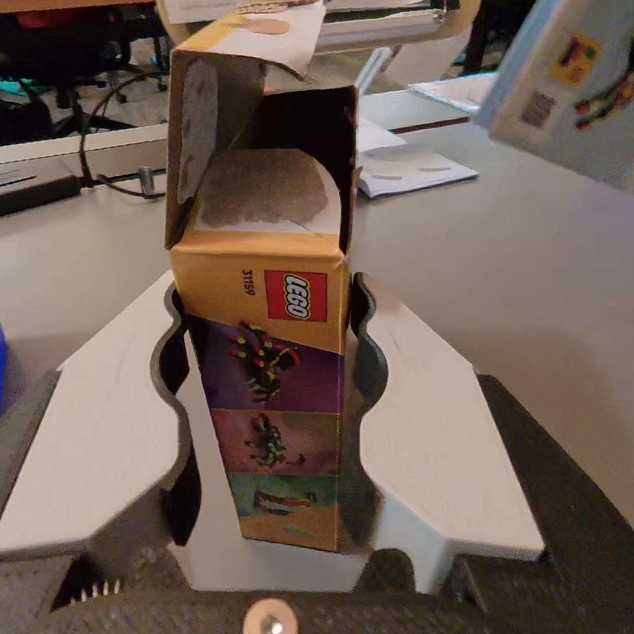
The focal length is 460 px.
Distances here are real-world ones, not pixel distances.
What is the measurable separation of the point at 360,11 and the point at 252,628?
1.671 feet

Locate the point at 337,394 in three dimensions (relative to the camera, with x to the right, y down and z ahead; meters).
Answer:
(0.005, 0.023, 0.136)

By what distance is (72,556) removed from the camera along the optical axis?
0.191ft

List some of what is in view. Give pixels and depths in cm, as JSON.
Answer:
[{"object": "yellow Lego box", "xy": [265, 392], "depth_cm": 13.8}, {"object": "grey table", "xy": [559, 362], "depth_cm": 30.2}]

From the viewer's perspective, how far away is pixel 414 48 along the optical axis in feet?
8.607

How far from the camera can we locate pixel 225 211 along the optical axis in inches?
4.44

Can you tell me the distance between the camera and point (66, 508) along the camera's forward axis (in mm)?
63

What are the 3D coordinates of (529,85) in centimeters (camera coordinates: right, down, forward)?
(9.2, -10.2, 21.2)

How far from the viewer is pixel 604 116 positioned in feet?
0.729

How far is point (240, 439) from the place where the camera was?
0.154m

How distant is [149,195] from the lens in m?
0.450

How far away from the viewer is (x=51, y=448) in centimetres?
7.2
